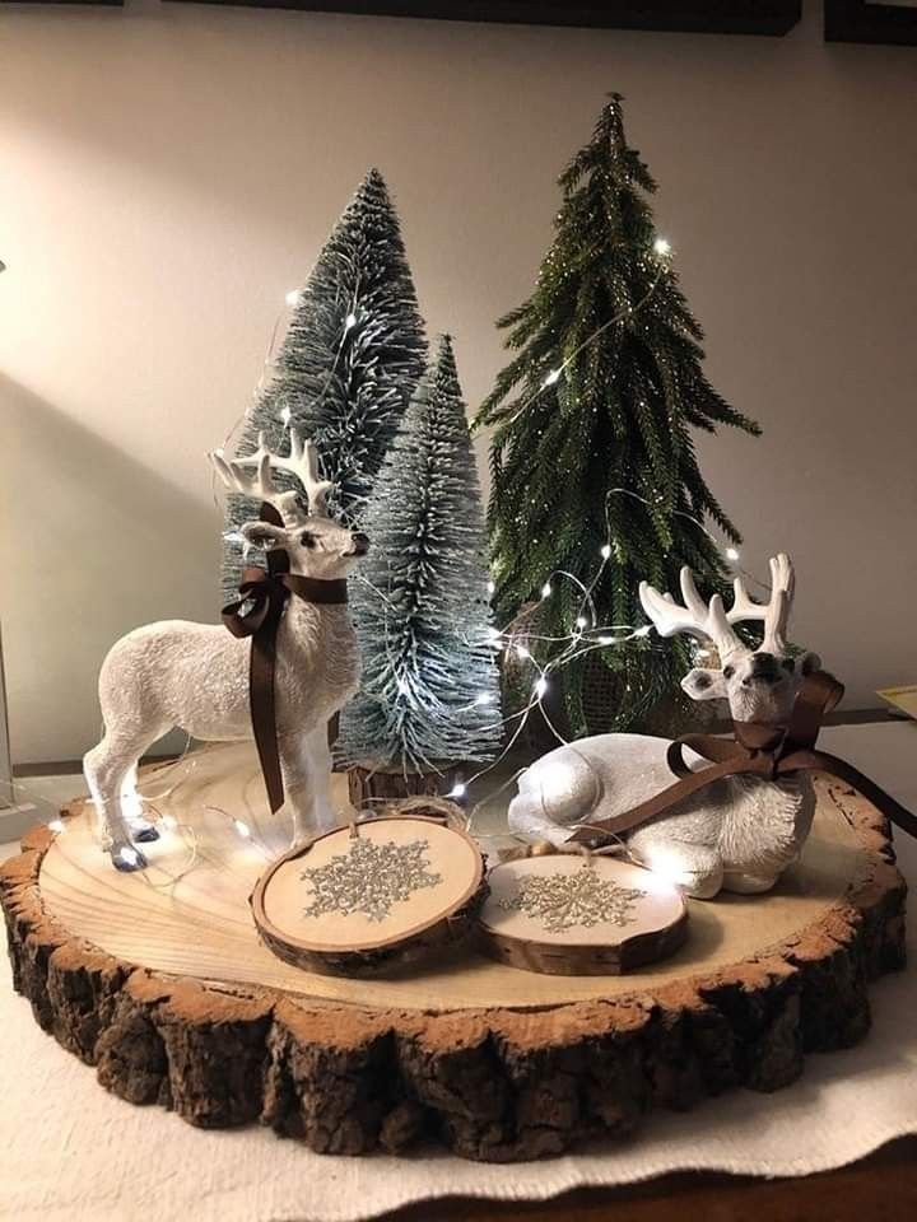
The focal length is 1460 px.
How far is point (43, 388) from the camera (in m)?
0.817
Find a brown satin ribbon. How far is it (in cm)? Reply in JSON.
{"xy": [265, 642], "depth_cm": 61.6}
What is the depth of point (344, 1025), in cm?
51.7
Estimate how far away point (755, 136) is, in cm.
87.1
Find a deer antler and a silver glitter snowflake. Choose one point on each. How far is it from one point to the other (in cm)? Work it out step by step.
Deer antler: at (265, 483), depth ≈ 61.3 cm
Silver glitter snowflake: at (573, 900), depth ≈ 57.4 cm
Gap across the image ≈ 21.0 cm
Depth gap = 61.3 − 57.4 = 3.9 cm
Total distance = √(gap across the image² + depth gap²) = √(21.0² + 3.9²) = 21.4 cm
